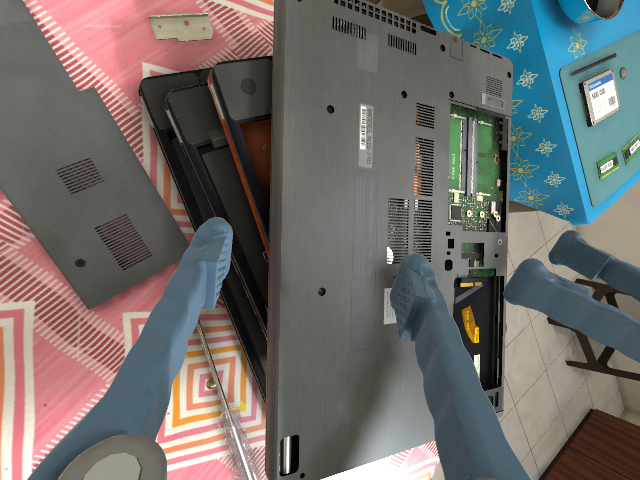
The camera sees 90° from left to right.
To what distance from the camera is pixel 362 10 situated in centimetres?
25.7

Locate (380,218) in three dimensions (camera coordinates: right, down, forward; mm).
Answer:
(50, -18, 265)

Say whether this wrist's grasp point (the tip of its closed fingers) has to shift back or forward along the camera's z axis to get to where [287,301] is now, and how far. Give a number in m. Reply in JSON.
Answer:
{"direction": "forward", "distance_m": 0.055}

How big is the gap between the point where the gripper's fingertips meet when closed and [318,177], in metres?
0.087

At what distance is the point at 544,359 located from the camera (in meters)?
1.765

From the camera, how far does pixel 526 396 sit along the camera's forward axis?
1700mm

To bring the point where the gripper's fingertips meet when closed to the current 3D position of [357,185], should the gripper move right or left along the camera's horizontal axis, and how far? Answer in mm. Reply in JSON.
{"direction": "right", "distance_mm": 33}

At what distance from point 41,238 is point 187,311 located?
0.734 ft

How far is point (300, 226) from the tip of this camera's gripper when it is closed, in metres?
0.063

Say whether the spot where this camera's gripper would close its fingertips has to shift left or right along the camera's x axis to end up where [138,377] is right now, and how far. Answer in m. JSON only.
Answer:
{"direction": "left", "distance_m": 0.042}

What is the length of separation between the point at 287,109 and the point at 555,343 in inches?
85.93

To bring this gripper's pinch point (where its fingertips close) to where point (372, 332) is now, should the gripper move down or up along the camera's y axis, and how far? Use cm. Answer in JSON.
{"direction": "down", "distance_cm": 6.3}

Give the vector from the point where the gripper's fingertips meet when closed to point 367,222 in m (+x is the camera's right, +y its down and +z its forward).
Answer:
(0.041, -0.027, 0.083)

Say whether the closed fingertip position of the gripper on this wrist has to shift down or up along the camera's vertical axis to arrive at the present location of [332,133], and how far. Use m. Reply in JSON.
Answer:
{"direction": "up", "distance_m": 0.094}

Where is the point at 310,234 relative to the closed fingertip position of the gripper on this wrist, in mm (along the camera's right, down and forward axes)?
(-4, -17, 62)

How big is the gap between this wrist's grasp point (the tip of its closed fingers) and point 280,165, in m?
0.087

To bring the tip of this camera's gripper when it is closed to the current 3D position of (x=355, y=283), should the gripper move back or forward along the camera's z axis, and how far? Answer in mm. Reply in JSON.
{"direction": "forward", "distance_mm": 79}

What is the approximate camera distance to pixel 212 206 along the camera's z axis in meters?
0.260

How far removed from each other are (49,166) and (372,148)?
0.255 meters

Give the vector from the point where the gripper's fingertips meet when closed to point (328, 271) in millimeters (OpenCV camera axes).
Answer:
(9, 11, 69)
